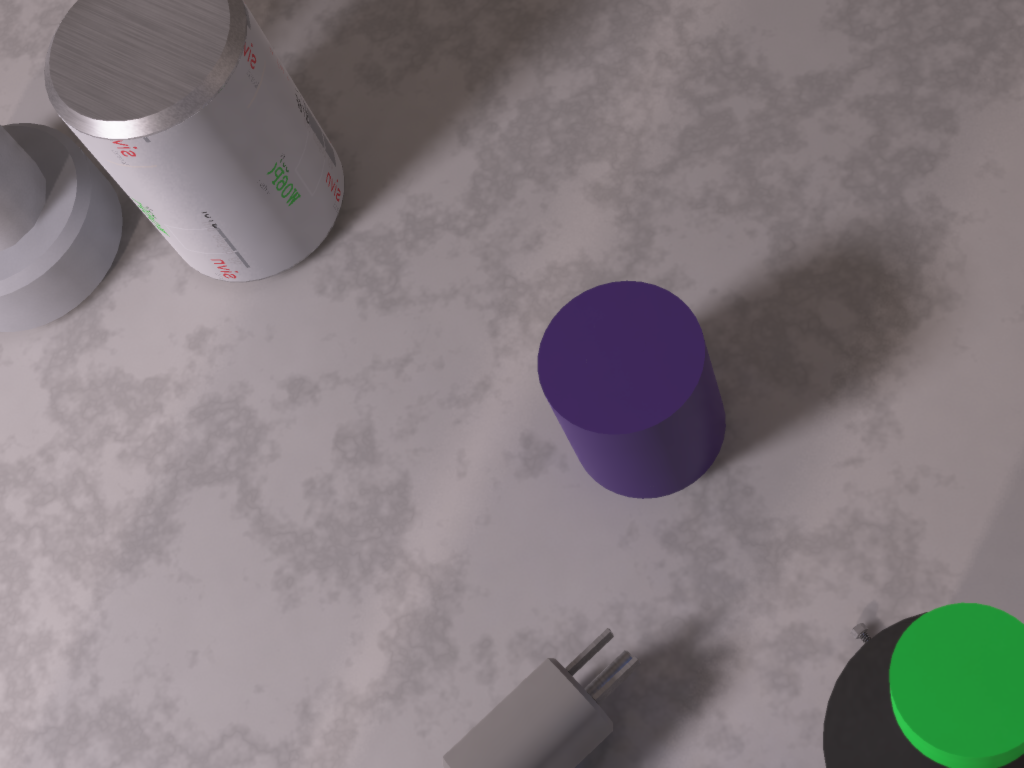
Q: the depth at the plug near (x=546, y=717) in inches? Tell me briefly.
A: Estimated at 18.9 inches.
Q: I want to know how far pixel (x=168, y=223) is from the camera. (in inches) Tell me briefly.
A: About 22.7 inches from the camera.
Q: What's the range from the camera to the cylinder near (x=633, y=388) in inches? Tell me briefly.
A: I'd say 19.5 inches.
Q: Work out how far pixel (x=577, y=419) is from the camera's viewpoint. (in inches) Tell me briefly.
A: Close to 19.5 inches.
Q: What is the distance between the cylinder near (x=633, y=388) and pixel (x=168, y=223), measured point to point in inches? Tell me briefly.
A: 7.6 inches
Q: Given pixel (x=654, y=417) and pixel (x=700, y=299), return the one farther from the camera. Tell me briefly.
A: It's pixel (x=700, y=299).
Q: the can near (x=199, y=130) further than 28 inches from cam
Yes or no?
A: no
